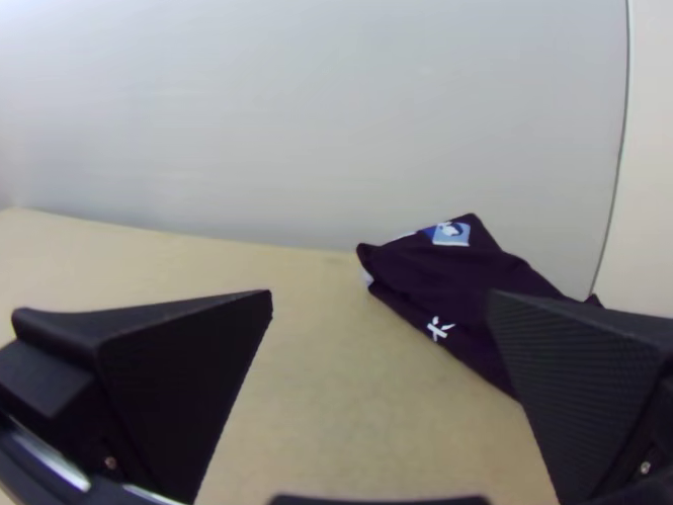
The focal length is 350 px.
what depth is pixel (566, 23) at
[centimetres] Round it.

About 45 centimetres

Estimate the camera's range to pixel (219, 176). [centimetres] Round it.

About 60 centimetres

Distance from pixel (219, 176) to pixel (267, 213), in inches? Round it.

About 4 inches

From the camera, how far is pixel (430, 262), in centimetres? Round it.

About 38 centimetres

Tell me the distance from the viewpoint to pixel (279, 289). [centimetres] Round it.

About 44 centimetres

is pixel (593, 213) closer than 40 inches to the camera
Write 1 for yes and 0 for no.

1

